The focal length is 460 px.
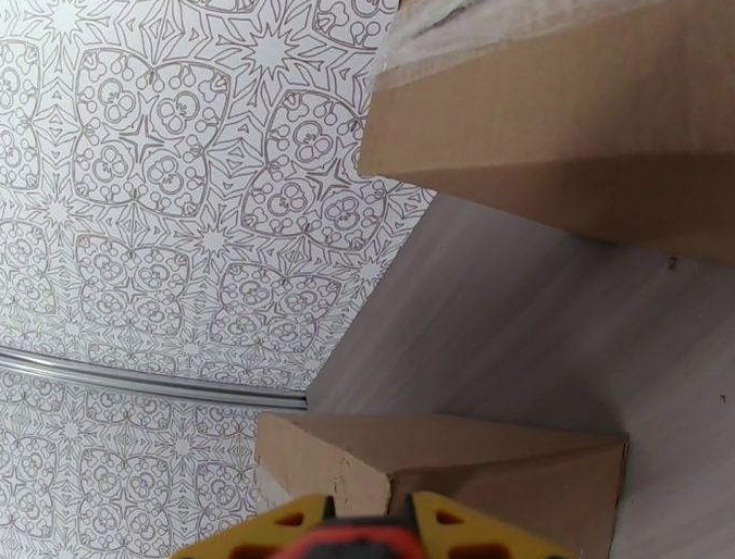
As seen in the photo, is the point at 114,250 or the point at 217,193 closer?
the point at 217,193

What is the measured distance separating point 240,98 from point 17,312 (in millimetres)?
522

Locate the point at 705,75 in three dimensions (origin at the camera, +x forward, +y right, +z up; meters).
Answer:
(0.065, 0.069, 0.042)

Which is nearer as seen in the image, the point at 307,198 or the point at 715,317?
the point at 715,317

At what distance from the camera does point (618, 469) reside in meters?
0.216

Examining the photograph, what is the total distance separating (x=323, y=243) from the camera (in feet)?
1.816

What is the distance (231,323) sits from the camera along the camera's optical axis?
649mm

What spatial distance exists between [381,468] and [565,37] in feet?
0.536

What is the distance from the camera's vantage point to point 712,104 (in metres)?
0.064

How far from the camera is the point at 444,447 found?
21.1cm

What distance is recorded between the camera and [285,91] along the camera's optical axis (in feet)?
1.304

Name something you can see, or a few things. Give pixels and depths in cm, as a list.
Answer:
- box (466,473): 17.2 cm

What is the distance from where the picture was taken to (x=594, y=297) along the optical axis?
0.887 feet

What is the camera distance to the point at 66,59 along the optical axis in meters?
0.318

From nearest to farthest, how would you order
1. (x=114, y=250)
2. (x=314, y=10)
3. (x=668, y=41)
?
(x=668, y=41)
(x=314, y=10)
(x=114, y=250)

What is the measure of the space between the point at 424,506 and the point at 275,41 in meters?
0.387

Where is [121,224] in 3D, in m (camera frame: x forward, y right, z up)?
(0.482, -0.294, 0.066)

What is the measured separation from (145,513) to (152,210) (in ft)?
1.553
